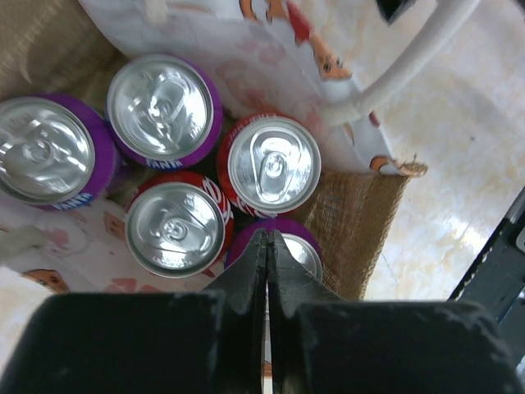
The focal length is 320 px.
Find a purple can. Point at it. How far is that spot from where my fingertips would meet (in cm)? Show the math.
Where the fingertips would meet: at (268, 238), depth: about 14.9 cm
Purple can: at (165, 107), depth: about 17.3 cm
Ahead = object depth - fingertip depth = 17.3 - 14.9 = 2.4 cm
Right of the fingertips: about -5.6 cm
Down from the fingertips: about -6.8 cm
Total distance = sqrt(ahead^2 + right^2 + down^2) = sqrt(2.4^2 + (-5.6)^2 + (-6.8)^2) = 9.1 cm
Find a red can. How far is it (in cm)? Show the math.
Location: (268, 156)
Edge pixels: (220, 181), (317, 147)
Apparent span = sqrt((317 - 220)^2 + (181 - 147)^2) = 103 px
Actual span: about 6.1 cm
Depth = focal length * actual span / apparent span = 320 * 6.1 / 103 = 19.0 cm
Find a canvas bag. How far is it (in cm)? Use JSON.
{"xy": [53, 48], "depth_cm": 16.8}
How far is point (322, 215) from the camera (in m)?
0.255
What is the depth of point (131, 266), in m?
0.214
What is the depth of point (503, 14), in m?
0.317
